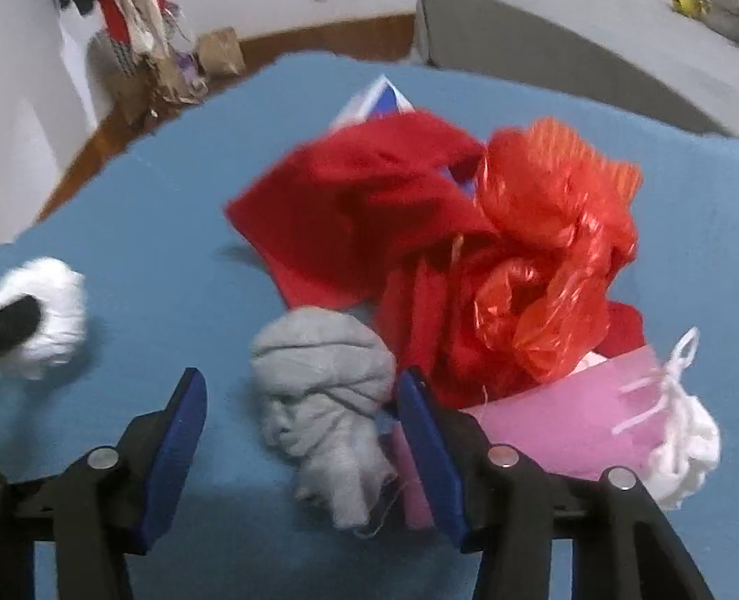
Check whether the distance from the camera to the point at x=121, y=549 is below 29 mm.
No
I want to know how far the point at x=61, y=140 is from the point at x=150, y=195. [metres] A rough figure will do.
1.23 m
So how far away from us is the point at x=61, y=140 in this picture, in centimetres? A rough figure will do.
107 cm
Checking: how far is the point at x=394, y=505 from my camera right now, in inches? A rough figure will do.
5 in
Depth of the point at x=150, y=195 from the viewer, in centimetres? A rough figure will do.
29 cm
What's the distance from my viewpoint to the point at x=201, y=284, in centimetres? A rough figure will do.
22 cm
